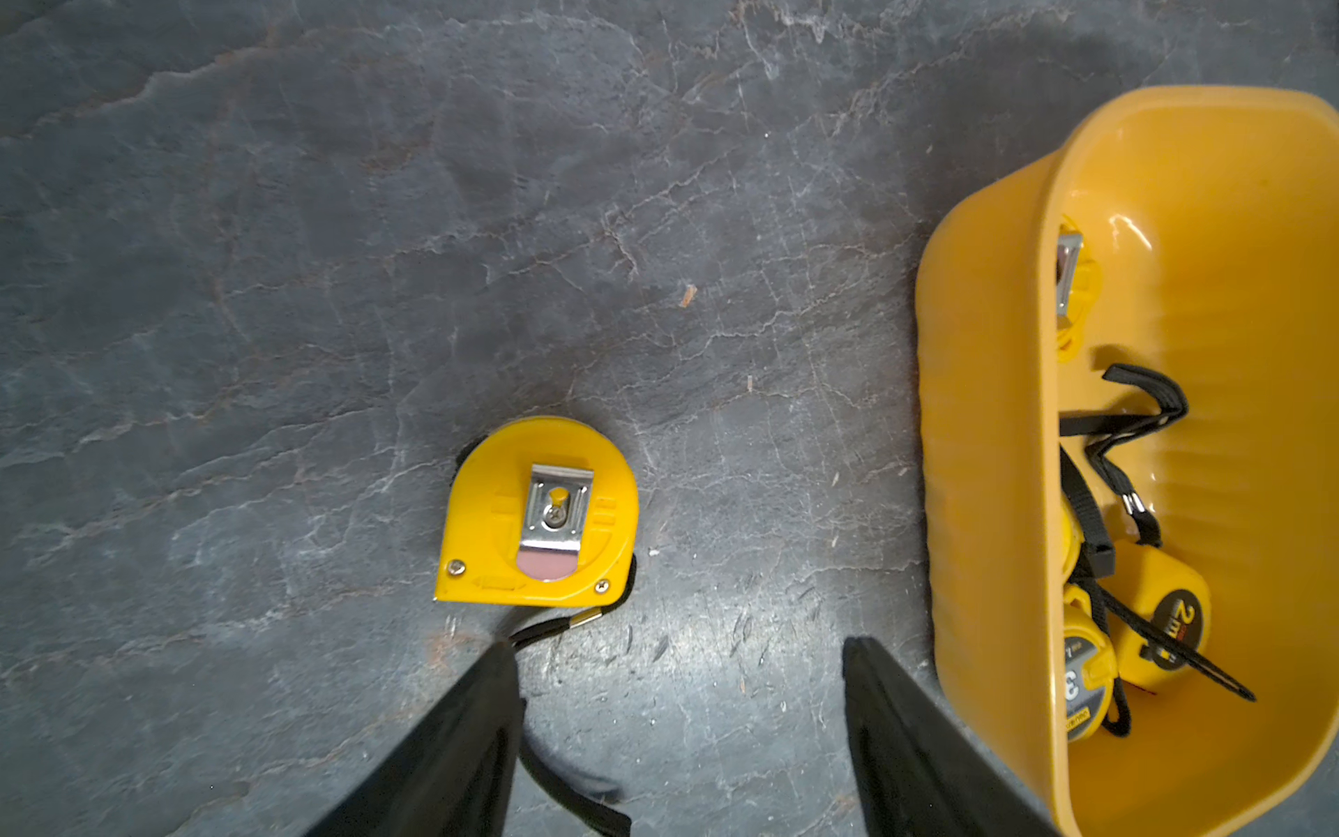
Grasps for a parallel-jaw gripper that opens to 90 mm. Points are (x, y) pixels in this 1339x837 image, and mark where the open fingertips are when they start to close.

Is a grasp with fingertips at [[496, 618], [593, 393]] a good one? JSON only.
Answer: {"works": true}

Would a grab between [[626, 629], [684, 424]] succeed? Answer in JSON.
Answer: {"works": false, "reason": "slips"}

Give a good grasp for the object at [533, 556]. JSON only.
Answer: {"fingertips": [[420, 482], [660, 517]]}

